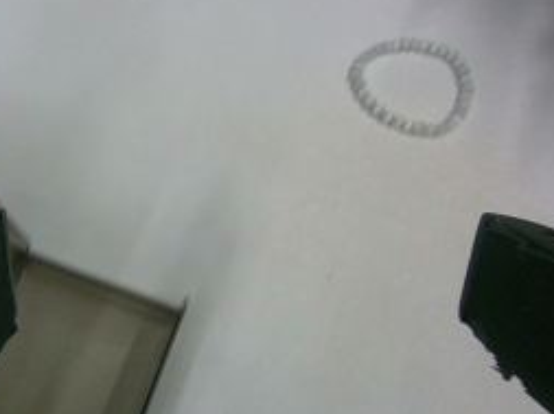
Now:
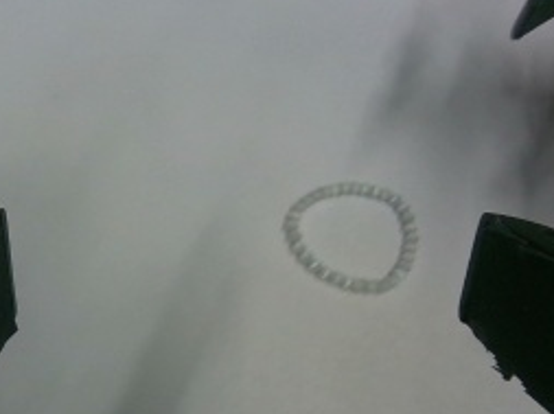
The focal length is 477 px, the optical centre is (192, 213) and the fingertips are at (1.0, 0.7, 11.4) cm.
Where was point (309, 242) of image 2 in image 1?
[373, 89]
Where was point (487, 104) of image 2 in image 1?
out of view
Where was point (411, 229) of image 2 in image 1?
[466, 81]
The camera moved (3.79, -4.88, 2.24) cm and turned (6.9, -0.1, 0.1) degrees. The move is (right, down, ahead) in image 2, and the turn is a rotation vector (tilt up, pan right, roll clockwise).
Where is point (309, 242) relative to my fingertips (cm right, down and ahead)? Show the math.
Same point in image 1: (373, 89)
Lens distortion: small
Without the rotation = (373, 89) rotated by (-6.9, 0.1, -0.1) degrees = (370, 148)
Parallax in y = 148 − 242 = -94 px
Pixels from centre = 148 − 213 = -65 px
Depth = (focal length × move down − pixels from centre × move ahead) ÷ parallax = (477 × (-4.88) − (-65) × 2.24) ÷ (-94) = (-2327.76 − (-145.6)) ÷ (-94) = -2182.16 ÷ (-94) = 23.2 cm
Right of the camera = (x − centre x) × depth ÷ focal length = (309 − 192) × 23.2 ÷ 477 = 5.7 cm
Down from the camera = (y − centre y) × depth ÷ focal length = (242 − 213) × 23.2 ÷ 477 = 1.4 cm
Offset = (right, down, depth) − fingertips = (5.7, 1.4, 23.2) − (1.0, 0.7, 11.4) = (4.7, 0.7, 11.8) cm
Between the fingers? no
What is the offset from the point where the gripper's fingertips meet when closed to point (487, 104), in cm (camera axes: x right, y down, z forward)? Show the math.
Same point in image 1: out of view, so can't triangulate
Estimated depth ≈ 29.1 cm
Right of the camera = (x − centre x) × depth ÷ focal length = (487 − 192) × 29.1 ÷ 477 = 18.0 cm
Down from the camera = (y − centre y) × depth ÷ focal length = (104 − 213) × 29.1 ÷ 477 = -6.6 cm
Offset = (right, down, depth) − fingertips = (18.0, -6.6, 29.1) − (1.0, 0.7, 11.4) = (17.0, -7.3, 17.7) cm
Between the fingers? no
